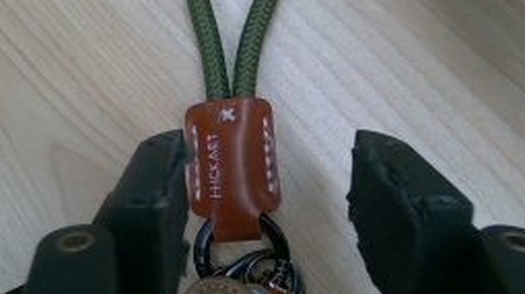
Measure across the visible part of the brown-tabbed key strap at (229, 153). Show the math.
Actual size: about 4.0 cm
Edges: (224, 99), (239, 240)
Apparent size = sqrt((239 - 224)^2 + (240 - 99)^2) = 142 px
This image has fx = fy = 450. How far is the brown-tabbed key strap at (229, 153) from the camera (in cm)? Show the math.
Distance = focal length * actual size / apparent size = 450 * 4.0 / 142 = 12.7 cm
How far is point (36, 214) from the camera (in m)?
0.14
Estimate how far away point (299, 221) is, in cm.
13.2
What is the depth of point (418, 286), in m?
0.07
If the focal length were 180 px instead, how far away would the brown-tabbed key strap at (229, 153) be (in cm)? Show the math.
Distance = focal length * actual size / apparent size = 180 * 4.0 / 142 = 5.1 cm
